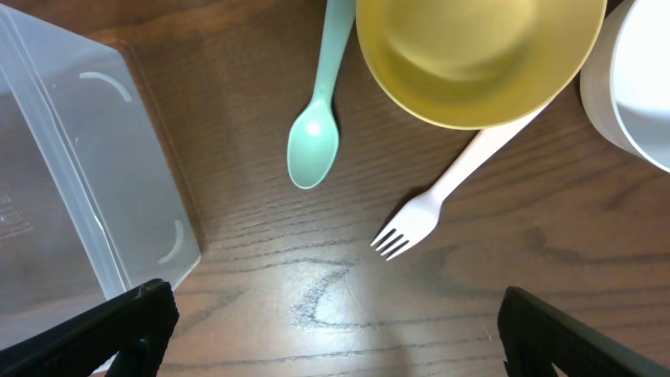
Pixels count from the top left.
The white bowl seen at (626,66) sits 23.6 cm from the gripper's fingertips.
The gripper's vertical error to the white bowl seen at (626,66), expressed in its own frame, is 5.3 cm up.
